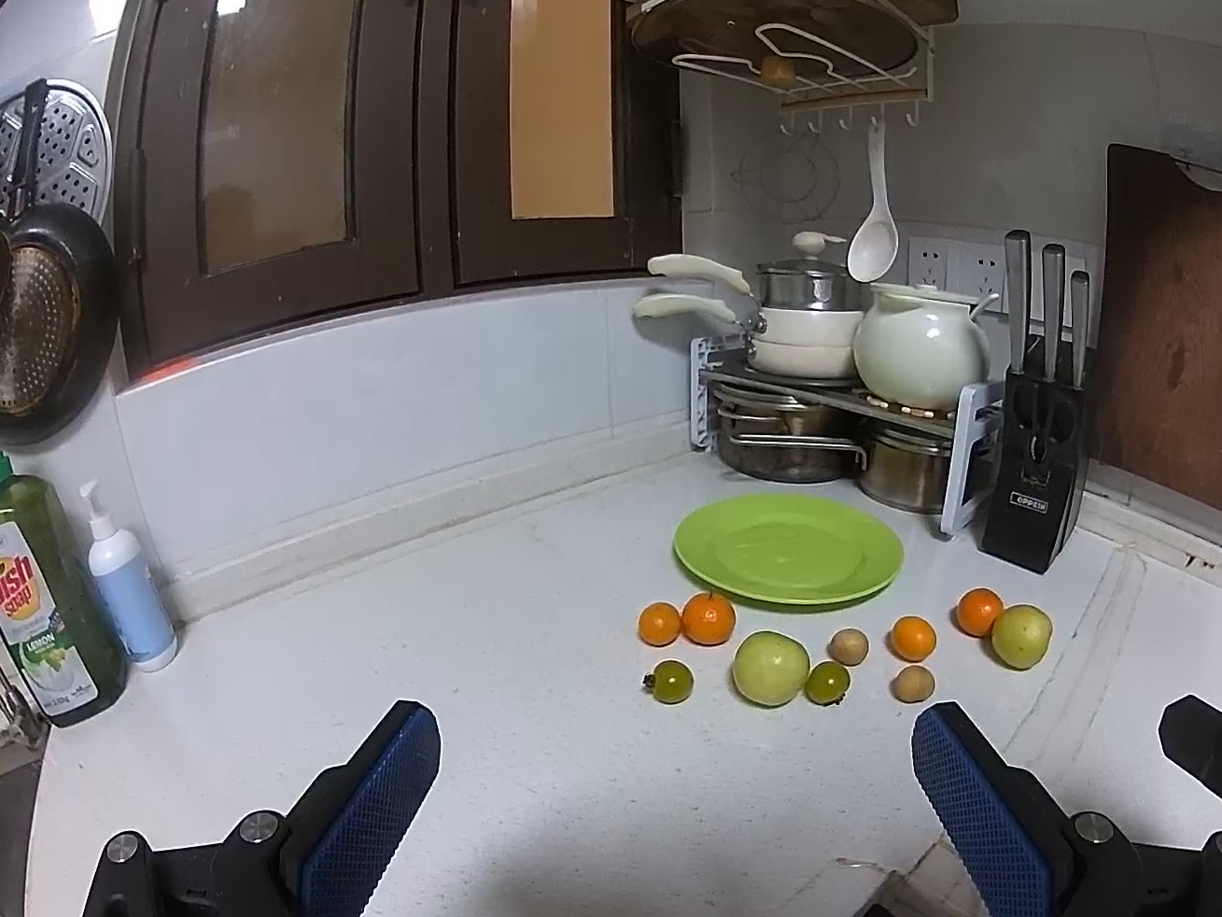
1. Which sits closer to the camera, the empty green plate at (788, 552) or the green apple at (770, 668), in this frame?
the green apple
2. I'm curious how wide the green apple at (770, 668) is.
1.9 inches
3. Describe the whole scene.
This is a kitchen corner with a white countertop holding various small fruits, dishware, bottles and a knife block. Cookware sits on a rack in the corner, and pans hang on the wall at the left beside dark-framed cabinets. The black and blue jaws of a gripper reach in from the bottom of the view.
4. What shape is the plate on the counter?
The plate is round.
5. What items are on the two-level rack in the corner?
Pots and pans, some with lids.
